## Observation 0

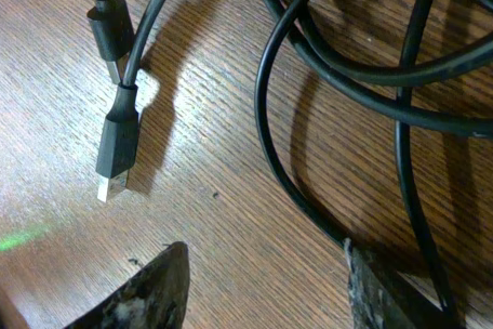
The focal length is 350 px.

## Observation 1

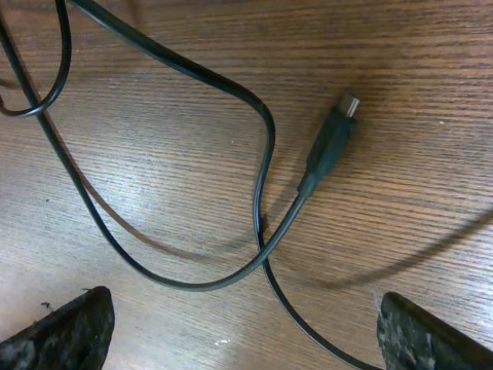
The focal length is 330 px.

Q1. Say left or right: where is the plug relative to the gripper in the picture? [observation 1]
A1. right

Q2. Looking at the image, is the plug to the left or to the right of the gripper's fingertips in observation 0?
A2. left

